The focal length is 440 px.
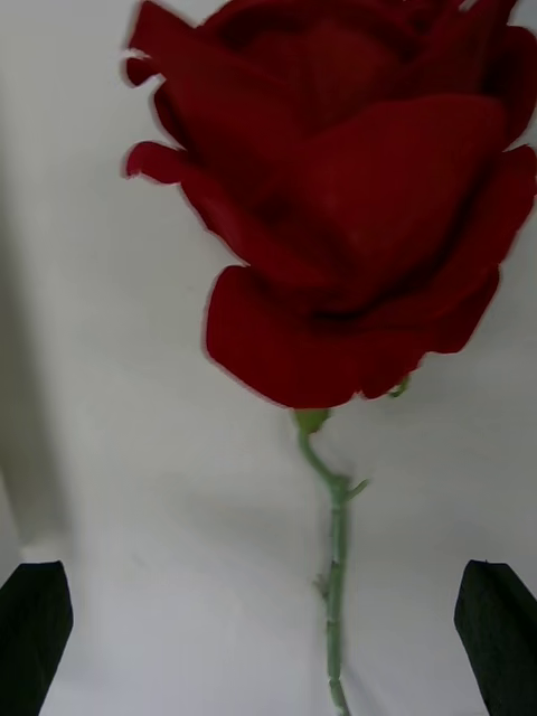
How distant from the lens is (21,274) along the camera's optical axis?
6.16 inches

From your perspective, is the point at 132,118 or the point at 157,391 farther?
the point at 157,391

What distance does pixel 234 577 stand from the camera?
19.5 centimetres

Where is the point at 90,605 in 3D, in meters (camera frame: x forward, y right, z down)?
(0.222, -0.090, 0.127)

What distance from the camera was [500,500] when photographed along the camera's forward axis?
0.513 feet

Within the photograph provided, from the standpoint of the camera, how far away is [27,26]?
126mm

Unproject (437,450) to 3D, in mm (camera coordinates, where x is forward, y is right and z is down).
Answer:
(153, 60, 32)

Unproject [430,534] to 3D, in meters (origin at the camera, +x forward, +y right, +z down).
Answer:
(0.167, 0.063, 0.067)

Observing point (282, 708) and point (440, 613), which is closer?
point (440, 613)

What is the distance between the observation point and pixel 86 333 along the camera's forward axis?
0.529 ft

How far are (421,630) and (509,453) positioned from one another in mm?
94

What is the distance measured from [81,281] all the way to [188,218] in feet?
0.15

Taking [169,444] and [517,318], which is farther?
[169,444]

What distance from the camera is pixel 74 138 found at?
0.14 meters

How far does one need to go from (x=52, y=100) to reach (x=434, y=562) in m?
0.21

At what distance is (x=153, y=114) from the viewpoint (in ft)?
0.42

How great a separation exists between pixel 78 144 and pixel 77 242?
3.0 cm

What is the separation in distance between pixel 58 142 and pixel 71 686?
289 millimetres

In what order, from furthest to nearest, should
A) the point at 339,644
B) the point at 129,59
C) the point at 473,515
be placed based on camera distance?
the point at 339,644, the point at 473,515, the point at 129,59

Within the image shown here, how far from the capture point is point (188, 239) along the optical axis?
0.463 ft

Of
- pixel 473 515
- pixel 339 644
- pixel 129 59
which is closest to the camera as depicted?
pixel 129 59

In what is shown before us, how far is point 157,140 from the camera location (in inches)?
5.17

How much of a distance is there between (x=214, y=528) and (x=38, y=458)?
0.269 feet
